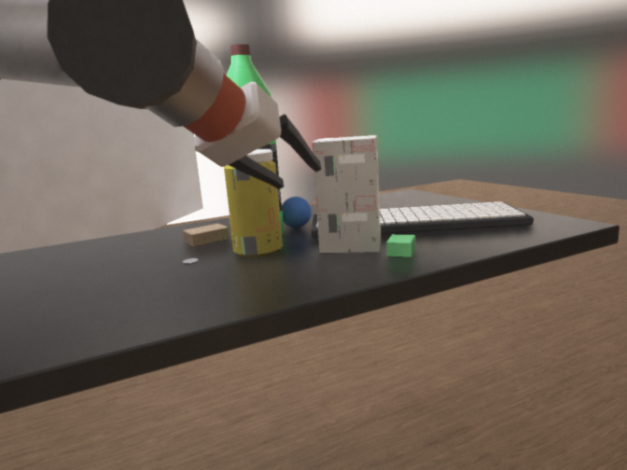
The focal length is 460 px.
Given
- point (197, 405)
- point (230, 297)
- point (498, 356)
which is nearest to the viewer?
point (230, 297)

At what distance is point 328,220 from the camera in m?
0.66

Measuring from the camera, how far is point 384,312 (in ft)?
7.86

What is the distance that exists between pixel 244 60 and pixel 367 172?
28.1cm

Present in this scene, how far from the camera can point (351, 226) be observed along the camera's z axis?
65.8 cm

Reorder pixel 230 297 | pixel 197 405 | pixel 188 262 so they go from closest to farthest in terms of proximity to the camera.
pixel 230 297 → pixel 188 262 → pixel 197 405

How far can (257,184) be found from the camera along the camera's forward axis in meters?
0.65

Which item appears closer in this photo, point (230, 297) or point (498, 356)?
point (230, 297)

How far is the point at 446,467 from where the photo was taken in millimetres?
1336

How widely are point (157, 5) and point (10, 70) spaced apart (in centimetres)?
18.7

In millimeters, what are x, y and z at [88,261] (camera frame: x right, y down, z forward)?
(-349, 41, 723)

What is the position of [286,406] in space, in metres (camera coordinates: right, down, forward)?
(-0.096, 0.618, 1.678)

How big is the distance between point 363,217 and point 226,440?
1.17 m

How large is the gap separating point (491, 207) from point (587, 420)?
1090 mm

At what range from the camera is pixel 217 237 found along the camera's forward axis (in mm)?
785

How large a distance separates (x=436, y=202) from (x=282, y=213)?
0.36m

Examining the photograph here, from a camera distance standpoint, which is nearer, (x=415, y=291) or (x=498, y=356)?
(x=415, y=291)

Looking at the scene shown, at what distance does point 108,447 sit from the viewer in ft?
5.03

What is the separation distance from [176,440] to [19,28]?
4.710 ft

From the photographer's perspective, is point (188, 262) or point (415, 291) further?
point (188, 262)

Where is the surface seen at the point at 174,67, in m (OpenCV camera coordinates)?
(-0.110, -0.132, 0.368)

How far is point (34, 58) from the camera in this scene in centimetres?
41.1

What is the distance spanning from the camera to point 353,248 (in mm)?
666
